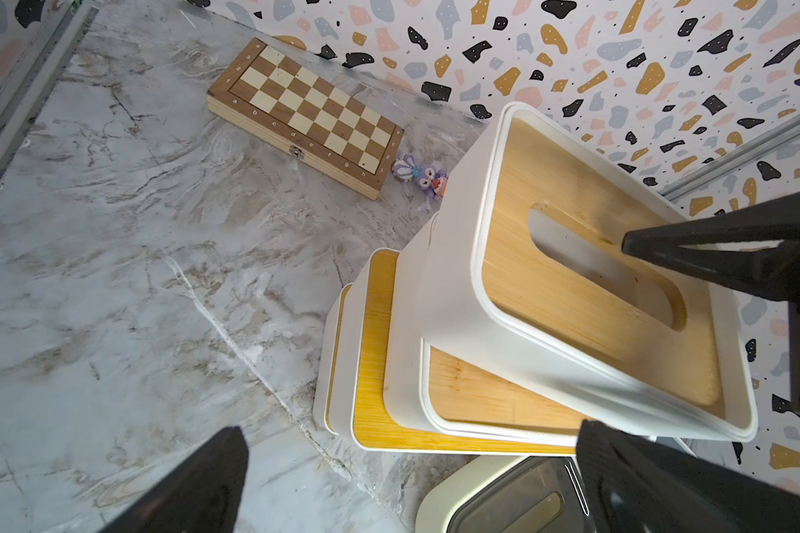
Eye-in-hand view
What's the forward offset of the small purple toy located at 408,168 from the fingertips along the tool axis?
446 millimetres
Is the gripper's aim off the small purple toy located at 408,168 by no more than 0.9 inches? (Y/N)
N
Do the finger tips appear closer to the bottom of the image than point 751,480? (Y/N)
N
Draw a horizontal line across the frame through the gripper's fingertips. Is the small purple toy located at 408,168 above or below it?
above
